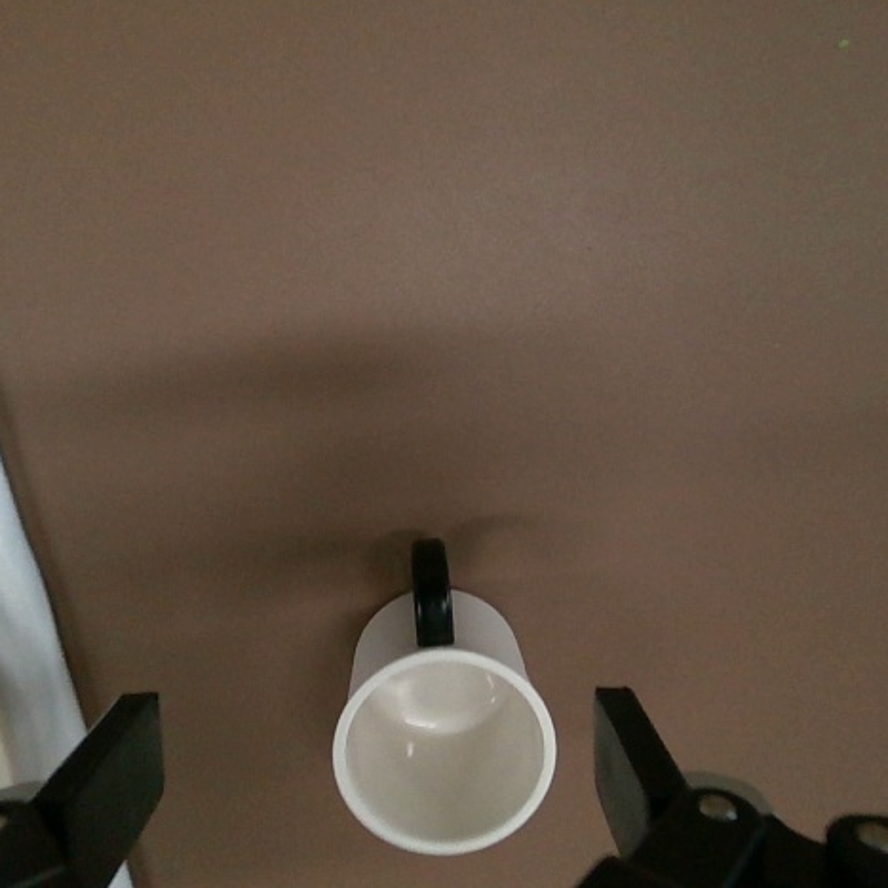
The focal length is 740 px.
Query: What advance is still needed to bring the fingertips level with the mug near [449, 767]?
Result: 0.19 metres.
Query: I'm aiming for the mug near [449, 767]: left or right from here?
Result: Right.
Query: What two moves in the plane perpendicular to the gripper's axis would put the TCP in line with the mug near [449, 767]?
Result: Right 0.02 metres, then down 0.13 metres.
